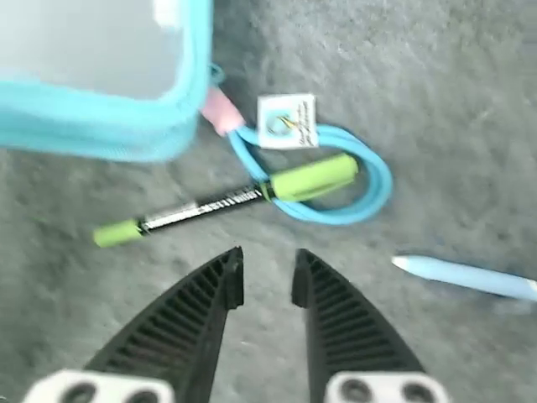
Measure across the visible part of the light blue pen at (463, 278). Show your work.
True span ≈ 1.1 cm
Endpoints: (462, 286), (467, 265)
Span in pixels = √((467 − 462)² + (286 − 265)²) = 22 px
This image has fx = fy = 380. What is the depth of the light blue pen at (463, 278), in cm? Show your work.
Distance from the camera = focal length × true span / span in pixels = 380 × 1.1 / 22 = 19.0 cm
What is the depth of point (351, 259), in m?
0.20
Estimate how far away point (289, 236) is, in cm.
20.5
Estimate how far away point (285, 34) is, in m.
0.20
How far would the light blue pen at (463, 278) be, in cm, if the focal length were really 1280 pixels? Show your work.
Distance from the camera = focal length × true span / span in pixels = 1280 × 1.1 / 22 = 64.0 cm
